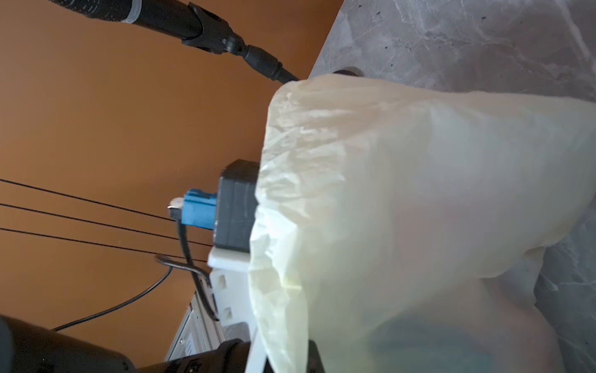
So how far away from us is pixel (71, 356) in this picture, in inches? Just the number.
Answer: 4.1
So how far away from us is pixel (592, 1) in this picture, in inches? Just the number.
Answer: 9.0
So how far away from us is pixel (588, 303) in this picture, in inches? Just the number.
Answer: 7.1
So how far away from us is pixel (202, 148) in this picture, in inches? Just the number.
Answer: 21.1
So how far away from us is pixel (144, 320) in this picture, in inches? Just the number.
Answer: 24.1
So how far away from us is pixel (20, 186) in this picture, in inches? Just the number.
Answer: 17.2
